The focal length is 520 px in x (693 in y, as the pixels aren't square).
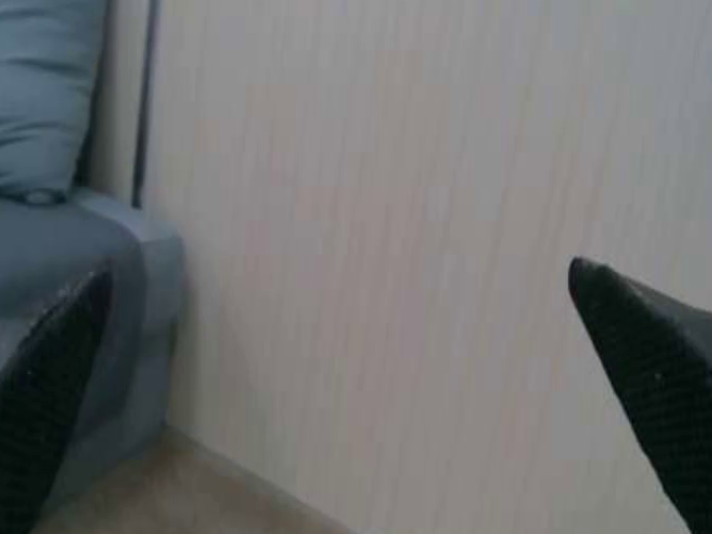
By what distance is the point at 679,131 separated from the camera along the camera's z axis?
0.613 metres

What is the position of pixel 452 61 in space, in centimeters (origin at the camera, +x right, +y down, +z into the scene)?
(12.2, -19.8, 68.2)

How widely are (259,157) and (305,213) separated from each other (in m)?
0.100

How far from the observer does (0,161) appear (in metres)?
0.691

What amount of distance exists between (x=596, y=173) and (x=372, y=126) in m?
0.280

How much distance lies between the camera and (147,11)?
82.6 centimetres

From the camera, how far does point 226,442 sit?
901 millimetres

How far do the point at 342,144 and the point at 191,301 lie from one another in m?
0.346

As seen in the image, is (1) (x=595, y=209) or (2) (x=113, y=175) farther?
(2) (x=113, y=175)

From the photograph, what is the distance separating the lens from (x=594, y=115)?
638 millimetres

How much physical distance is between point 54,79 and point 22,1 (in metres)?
0.098

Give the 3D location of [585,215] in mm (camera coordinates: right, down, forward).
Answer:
(274, -46, 657)

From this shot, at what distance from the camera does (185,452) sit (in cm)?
88.6

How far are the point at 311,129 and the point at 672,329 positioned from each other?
692 millimetres

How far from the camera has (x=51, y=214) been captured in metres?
0.707

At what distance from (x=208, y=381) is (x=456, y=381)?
1.401 ft

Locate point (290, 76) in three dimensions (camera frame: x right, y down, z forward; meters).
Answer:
(-0.097, -0.211, 0.759)

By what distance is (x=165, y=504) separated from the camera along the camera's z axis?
77.0 centimetres

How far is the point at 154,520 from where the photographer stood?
73.9cm
